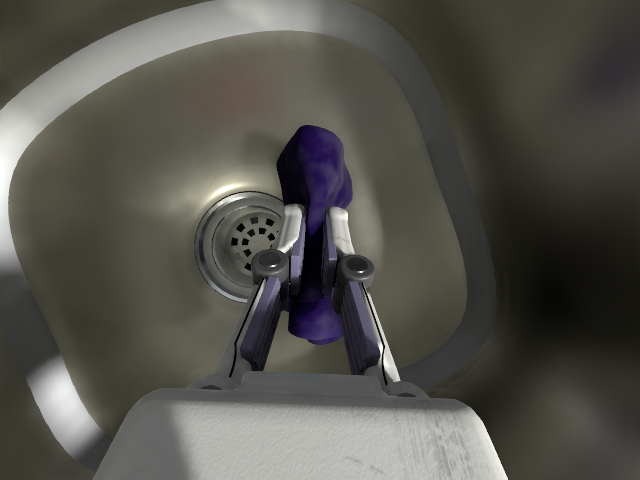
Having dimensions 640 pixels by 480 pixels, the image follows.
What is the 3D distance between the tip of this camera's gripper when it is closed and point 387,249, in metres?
0.10

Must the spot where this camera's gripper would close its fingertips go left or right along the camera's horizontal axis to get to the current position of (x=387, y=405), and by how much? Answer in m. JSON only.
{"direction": "right", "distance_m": 0.017}

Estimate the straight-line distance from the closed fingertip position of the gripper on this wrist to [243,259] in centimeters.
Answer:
13.0

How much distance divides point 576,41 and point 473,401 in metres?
0.20

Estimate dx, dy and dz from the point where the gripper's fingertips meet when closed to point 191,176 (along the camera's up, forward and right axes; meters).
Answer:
(0.050, 0.067, -0.098)

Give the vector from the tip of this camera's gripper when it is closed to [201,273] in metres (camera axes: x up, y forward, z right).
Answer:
(-0.028, 0.077, -0.095)

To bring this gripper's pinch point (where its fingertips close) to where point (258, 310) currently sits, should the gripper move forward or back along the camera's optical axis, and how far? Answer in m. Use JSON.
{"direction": "back", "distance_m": 0.053}

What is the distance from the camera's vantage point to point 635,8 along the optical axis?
8.8 cm

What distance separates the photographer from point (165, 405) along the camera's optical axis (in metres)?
0.05

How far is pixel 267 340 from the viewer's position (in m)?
0.09

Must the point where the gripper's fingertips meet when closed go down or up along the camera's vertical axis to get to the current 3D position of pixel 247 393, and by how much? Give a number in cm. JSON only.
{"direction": "down", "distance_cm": 3.2}

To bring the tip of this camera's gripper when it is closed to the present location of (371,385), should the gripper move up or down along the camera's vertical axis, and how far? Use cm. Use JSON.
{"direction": "down", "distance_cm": 3.4}

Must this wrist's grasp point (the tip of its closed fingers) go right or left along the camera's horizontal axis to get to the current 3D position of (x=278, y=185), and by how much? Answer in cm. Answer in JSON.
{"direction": "left", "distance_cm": 3.0}

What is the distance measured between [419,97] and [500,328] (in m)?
0.18

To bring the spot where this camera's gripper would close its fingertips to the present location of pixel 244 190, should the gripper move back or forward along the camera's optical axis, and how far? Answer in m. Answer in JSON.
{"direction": "forward", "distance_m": 0.073}

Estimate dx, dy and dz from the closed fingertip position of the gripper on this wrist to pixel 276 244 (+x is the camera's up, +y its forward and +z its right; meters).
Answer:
(-0.003, -0.024, -0.016)

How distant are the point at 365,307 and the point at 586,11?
0.467ft

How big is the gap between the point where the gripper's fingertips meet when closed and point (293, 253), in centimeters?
3.1

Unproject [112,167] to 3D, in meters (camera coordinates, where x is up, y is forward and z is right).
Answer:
(0.056, 0.199, -0.161)

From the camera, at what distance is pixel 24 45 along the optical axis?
6.23 inches
